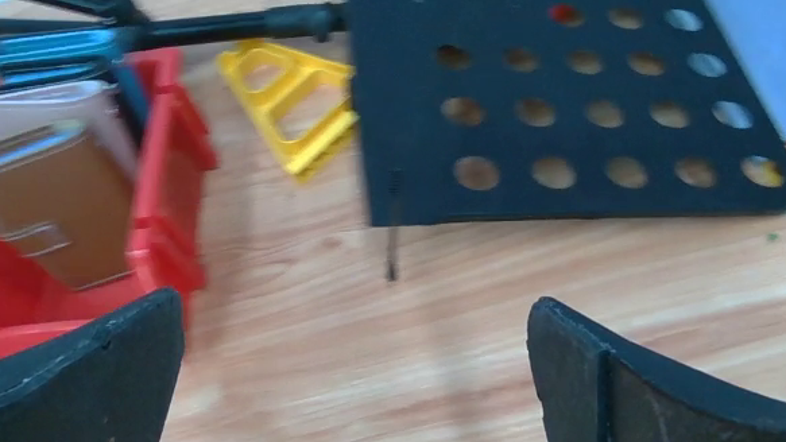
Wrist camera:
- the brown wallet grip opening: 0.101 m
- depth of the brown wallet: 0.300 m
